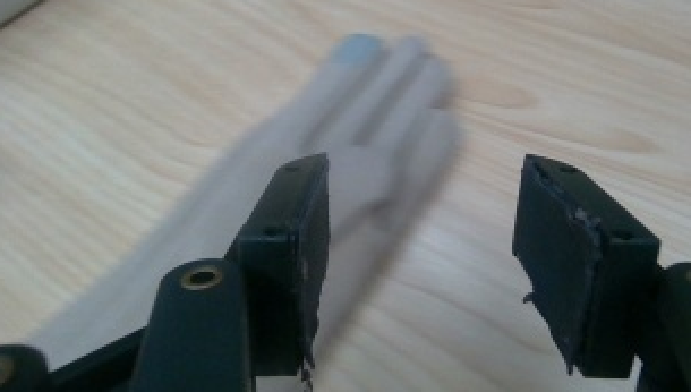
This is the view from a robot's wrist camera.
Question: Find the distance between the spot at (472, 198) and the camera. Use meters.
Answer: 0.185 m

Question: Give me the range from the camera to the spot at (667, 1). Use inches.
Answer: 8.9 in

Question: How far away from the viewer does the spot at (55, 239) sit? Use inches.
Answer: 7.9 in

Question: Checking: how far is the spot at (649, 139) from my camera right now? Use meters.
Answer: 0.188 m

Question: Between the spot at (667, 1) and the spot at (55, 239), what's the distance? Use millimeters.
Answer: 295 mm

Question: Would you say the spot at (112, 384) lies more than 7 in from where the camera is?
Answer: no

